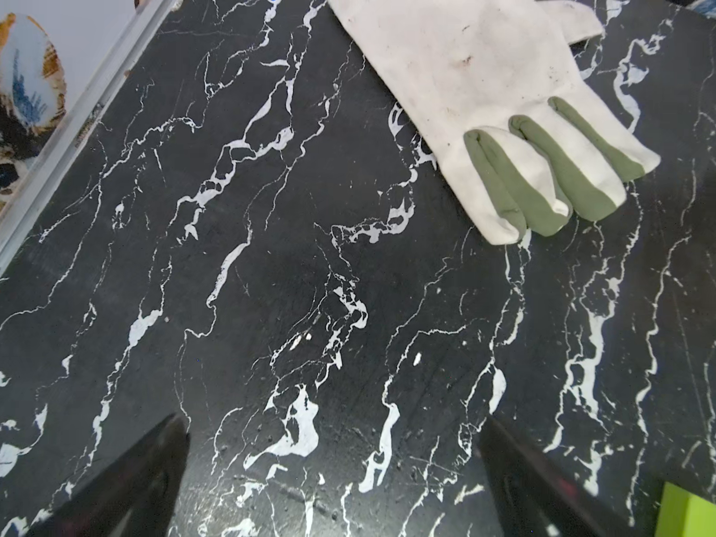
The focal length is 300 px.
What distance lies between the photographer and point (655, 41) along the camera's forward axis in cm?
26.1

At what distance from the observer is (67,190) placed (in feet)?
0.695

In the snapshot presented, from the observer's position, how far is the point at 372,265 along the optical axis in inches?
8.46

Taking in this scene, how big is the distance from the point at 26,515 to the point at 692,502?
0.394 meters

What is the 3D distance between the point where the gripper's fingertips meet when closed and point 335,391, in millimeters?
106

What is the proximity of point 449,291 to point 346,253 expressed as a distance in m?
0.076

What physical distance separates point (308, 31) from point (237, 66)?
6.6 centimetres

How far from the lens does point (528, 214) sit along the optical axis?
220 mm

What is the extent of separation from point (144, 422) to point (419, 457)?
0.177 meters

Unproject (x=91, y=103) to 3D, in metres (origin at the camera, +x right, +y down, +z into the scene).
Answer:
(-0.236, -0.137, 0.248)

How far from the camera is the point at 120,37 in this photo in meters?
0.284

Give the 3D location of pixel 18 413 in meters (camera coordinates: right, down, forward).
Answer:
(-0.222, 0.089, 0.184)

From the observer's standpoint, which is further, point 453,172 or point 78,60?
point 78,60

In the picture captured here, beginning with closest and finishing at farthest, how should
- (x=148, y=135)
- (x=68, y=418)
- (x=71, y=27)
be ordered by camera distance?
(x=68, y=418)
(x=148, y=135)
(x=71, y=27)

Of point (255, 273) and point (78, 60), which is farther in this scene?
point (78, 60)

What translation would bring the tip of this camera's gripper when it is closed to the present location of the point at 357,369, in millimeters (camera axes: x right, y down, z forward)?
(5, 14, 106)

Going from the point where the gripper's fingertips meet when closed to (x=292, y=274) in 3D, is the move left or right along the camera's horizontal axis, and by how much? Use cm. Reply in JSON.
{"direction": "left", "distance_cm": 4.1}

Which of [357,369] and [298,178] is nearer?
[357,369]

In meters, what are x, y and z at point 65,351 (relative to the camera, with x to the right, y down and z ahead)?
(-0.199, 0.053, 0.192)

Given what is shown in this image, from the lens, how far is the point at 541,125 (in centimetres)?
22.5

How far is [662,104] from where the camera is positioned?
0.822 ft

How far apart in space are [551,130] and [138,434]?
342mm

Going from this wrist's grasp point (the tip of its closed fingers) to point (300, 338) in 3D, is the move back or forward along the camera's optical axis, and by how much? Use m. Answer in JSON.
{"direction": "forward", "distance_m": 0.107}

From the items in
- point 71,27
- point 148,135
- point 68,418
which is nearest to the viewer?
point 68,418

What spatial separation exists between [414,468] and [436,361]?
6.3 centimetres

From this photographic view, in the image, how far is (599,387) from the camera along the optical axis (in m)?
0.209

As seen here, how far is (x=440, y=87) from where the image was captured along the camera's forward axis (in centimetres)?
23.6
